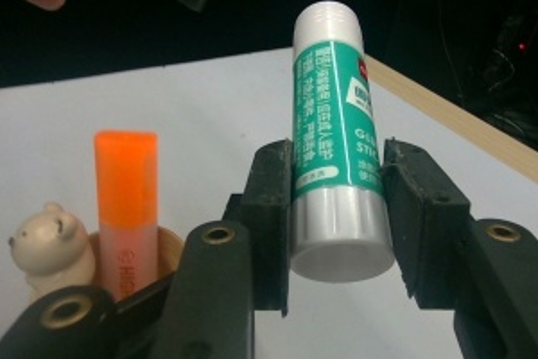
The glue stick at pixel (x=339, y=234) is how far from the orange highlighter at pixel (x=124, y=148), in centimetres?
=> 11.3
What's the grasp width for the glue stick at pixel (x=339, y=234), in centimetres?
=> 1.9
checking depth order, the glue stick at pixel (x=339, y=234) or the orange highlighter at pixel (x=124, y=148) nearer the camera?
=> glue stick
